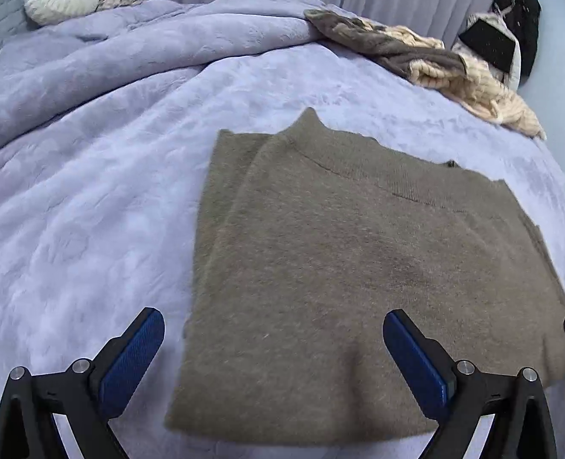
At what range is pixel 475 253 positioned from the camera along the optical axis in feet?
0.689

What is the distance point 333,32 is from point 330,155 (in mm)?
432

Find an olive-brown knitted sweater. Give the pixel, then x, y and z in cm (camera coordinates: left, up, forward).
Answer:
(347, 267), at (-4.4, -2.6, 17.5)

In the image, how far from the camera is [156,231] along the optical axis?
0.176m

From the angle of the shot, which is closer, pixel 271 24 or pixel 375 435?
pixel 375 435

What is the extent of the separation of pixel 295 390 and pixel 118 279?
0.436ft

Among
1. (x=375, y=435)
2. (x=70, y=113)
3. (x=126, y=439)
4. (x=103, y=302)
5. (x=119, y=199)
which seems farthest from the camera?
(x=70, y=113)

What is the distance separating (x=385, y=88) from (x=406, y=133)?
14.9 cm

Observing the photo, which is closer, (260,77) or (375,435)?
(375,435)

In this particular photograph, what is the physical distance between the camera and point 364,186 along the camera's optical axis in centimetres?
23.6

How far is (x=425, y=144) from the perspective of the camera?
316 millimetres

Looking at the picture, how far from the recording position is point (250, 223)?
183 millimetres

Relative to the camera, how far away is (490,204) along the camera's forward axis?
0.261 m

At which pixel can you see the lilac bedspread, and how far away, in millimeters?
(56, 216), 164 millimeters

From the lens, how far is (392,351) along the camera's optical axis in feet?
0.316

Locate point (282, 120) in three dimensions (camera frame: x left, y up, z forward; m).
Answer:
(-0.001, 0.123, 0.278)

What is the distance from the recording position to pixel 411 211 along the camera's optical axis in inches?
9.06

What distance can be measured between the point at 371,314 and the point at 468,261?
0.125 meters

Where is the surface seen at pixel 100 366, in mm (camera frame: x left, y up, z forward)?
(57, -43, 60)
